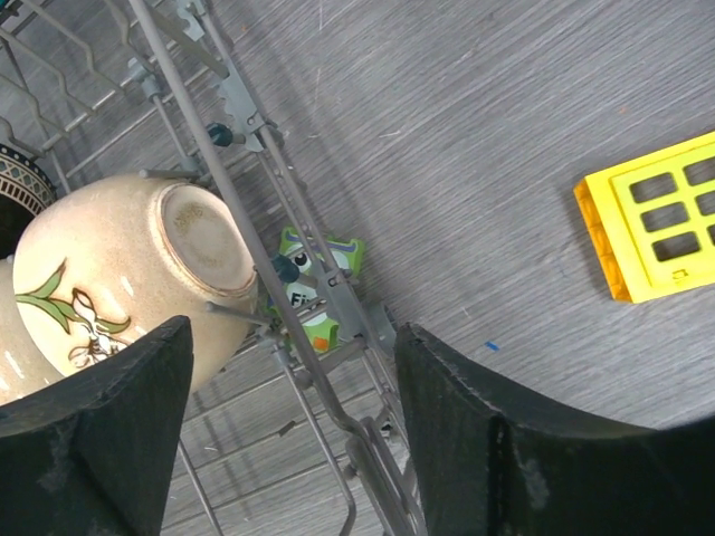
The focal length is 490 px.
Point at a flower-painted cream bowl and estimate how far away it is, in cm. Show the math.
Pixel: (132, 254)
Opposite edges: (14, 264), (255, 293)
Size in pixels = sqrt((255 - 14)^2 + (293 - 264)^2) = 243 px
Real size ≈ 10.3 cm
Distance from the camera = focal length * real size / size in pixels = 490 * 10.3 / 243 = 20.8 cm
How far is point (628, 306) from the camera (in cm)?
24.9
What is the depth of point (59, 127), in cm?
36.5
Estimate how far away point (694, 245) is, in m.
0.214
